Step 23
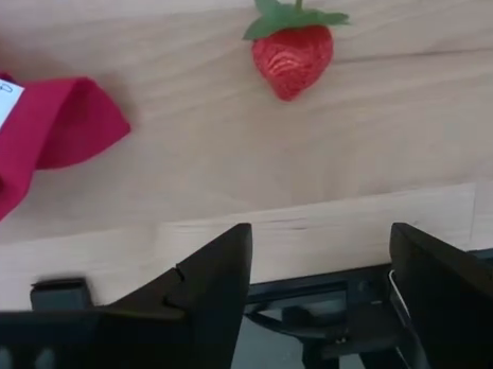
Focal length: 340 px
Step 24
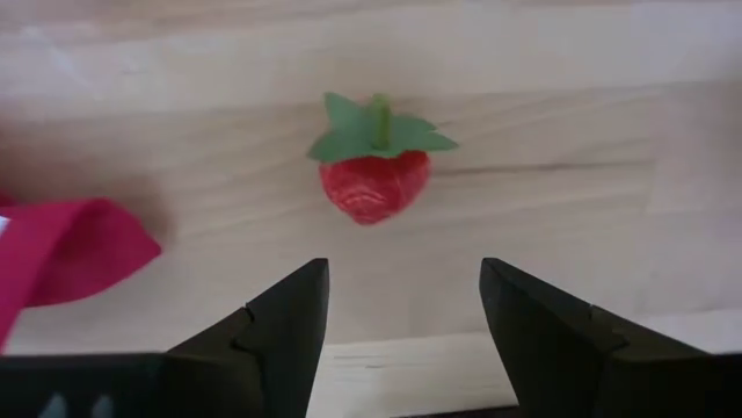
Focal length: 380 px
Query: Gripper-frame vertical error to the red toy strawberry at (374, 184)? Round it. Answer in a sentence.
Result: Measured in the wrist cam image, the red toy strawberry at (374, 184)'s vertical distance from the end effector's aim line is 3 centimetres up.
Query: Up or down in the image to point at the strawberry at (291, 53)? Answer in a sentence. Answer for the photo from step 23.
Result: In my own camera frame, to point at the strawberry at (291, 53) I have to go up.
